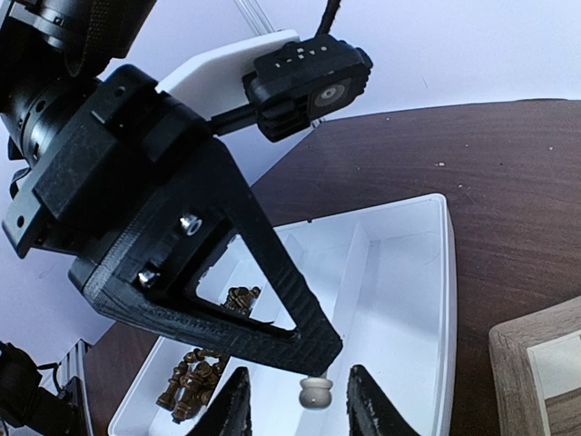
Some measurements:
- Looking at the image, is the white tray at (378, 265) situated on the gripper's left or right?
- right
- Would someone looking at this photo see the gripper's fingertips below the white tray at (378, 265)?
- yes
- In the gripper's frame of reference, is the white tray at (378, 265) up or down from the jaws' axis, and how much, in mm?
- down: 64 mm
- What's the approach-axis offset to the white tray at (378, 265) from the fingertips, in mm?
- around 169 mm
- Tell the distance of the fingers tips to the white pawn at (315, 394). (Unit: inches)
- around 0.3 in
